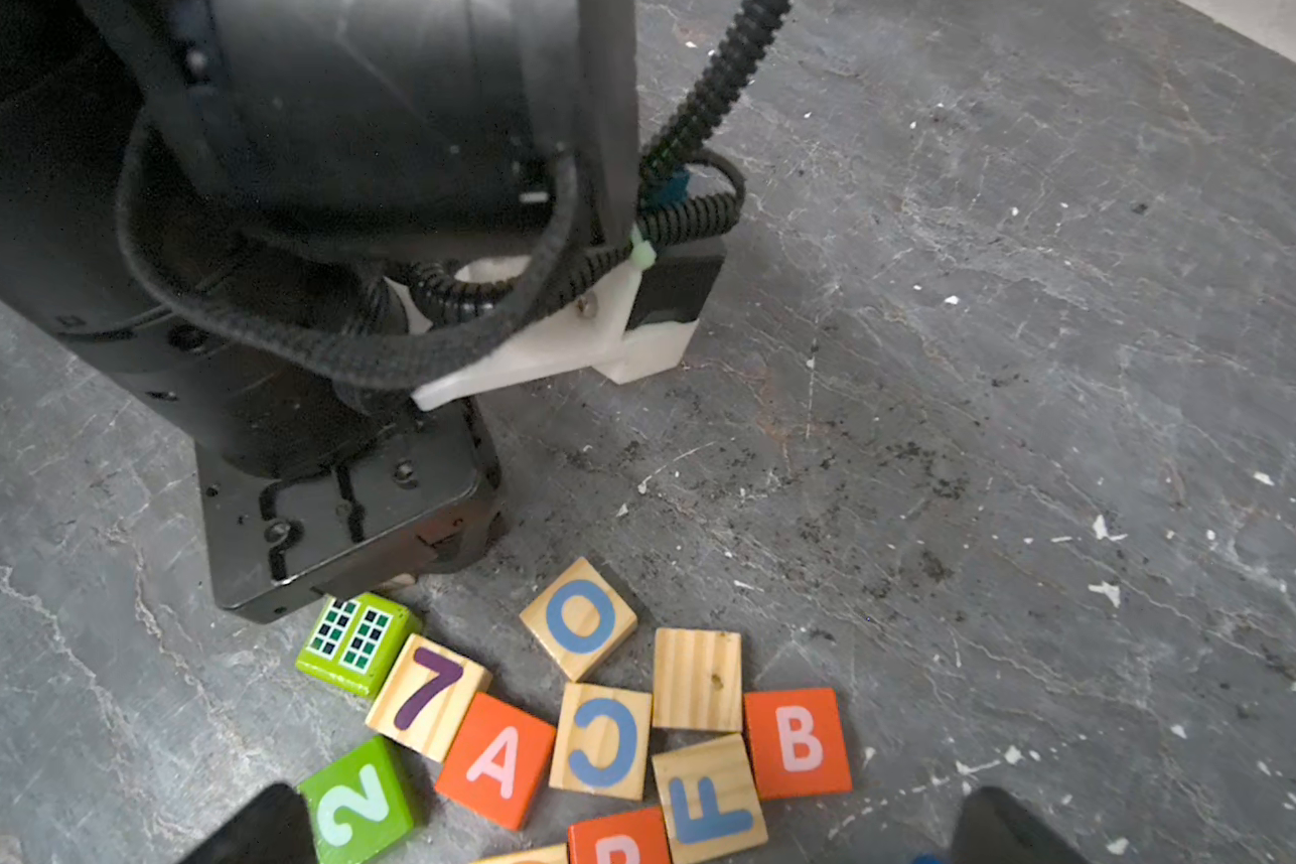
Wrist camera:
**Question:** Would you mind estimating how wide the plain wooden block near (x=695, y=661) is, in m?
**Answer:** 0.029 m

